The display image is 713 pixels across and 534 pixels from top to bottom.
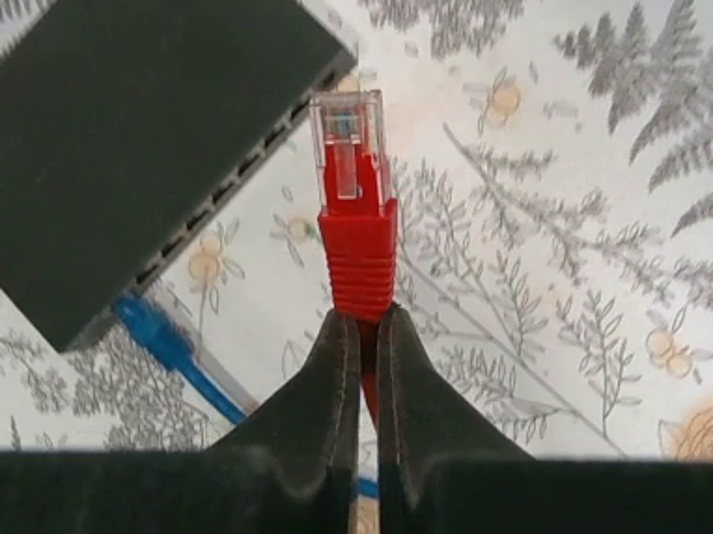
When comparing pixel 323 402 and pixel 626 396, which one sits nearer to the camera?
pixel 323 402

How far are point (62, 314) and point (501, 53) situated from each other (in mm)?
193

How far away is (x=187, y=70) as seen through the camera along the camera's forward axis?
10.62 inches

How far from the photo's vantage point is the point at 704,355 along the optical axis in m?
0.26

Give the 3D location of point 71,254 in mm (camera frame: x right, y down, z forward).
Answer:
(-108, -5, 281)

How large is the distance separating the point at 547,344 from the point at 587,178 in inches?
2.47

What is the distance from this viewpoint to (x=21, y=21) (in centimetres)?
31.1

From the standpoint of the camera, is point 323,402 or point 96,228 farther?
point 96,228

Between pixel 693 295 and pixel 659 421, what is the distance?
47 mm

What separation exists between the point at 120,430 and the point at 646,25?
25.9cm

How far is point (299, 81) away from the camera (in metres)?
0.26

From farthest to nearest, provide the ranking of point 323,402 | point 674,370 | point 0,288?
point 0,288 > point 674,370 > point 323,402

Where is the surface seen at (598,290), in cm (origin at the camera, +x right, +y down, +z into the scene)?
(8.8, 0.8, 26.6)

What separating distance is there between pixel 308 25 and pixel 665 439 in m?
0.20

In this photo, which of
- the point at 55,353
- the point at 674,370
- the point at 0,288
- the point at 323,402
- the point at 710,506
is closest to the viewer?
the point at 710,506

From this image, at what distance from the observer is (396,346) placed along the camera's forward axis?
0.390ft

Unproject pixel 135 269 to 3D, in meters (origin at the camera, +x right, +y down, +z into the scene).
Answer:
(-0.082, 0.001, 0.275)

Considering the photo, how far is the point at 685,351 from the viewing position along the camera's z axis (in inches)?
10.25

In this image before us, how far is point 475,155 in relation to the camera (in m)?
0.27

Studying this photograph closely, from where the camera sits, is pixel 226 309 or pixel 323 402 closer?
pixel 323 402

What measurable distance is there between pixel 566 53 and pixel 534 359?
114mm

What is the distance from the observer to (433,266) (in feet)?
0.91

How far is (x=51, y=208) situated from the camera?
0.28m
